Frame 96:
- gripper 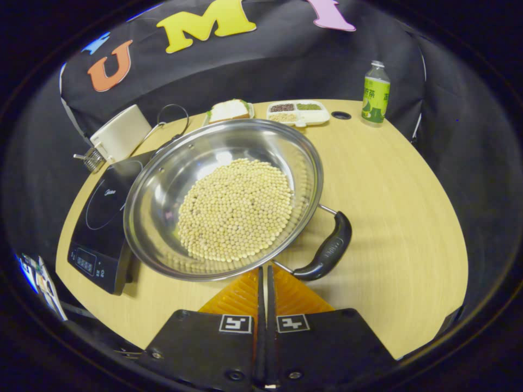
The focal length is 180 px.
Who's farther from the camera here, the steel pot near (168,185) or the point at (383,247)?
the steel pot near (168,185)
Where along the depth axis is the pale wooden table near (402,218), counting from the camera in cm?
19.5 cm
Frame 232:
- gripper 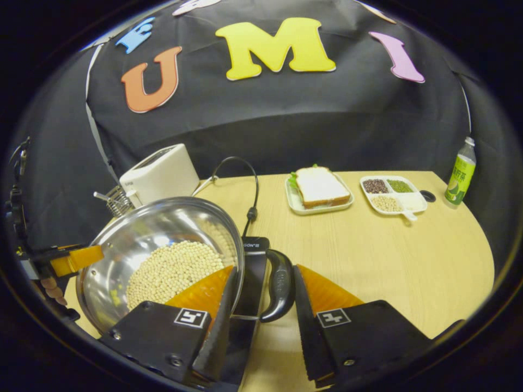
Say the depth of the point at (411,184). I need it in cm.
35.3 cm
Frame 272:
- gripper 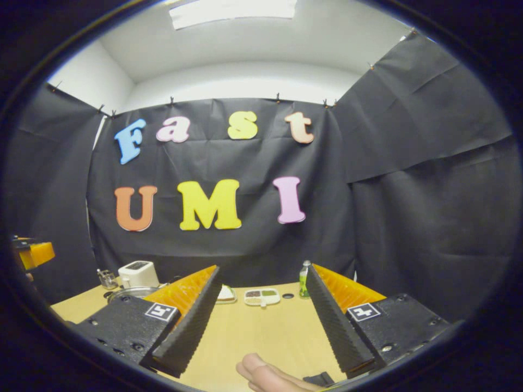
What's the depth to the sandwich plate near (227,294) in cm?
66.7 cm
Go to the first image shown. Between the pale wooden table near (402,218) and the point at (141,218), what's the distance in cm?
37.5 cm
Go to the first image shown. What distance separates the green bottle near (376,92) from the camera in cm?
26.4 cm
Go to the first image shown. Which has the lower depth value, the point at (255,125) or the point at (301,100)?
the point at (255,125)
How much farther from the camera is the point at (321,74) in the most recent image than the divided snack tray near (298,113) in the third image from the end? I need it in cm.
116.6 cm
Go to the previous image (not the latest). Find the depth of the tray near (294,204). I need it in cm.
39.1 cm
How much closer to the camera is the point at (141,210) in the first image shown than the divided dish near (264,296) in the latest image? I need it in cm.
46.4 cm
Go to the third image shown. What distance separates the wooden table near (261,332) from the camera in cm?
40.8 cm
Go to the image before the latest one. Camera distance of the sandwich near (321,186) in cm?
39.0 cm
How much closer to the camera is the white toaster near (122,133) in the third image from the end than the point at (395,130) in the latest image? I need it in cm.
20.5 cm
